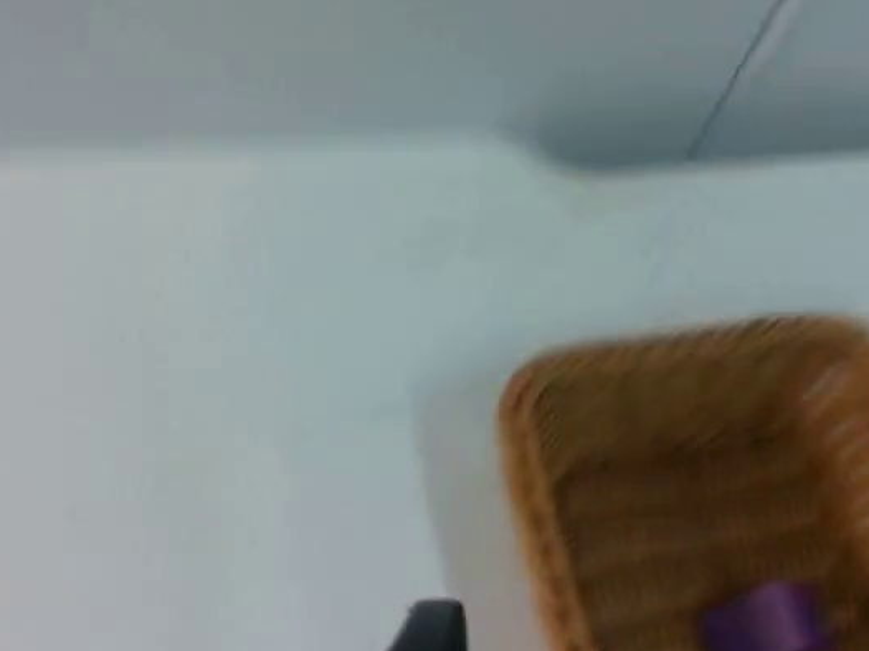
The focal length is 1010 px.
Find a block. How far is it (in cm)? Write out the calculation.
Position in the image: (762, 628)
Opposite edges: (707, 649), (818, 606)
Size in pixels = sqrt((818 - 707)^2 + (649 - 606)^2) = 119 px
Actual size ≈ 5.4 cm
Depth = focal length * actual size / size in pixels = 1010 * 5.4 / 119 = 45.8 cm
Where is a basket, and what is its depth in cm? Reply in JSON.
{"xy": [732, 534], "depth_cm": 48.3}
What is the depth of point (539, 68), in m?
0.56
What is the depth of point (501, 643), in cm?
44.3
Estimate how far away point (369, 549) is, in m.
0.45
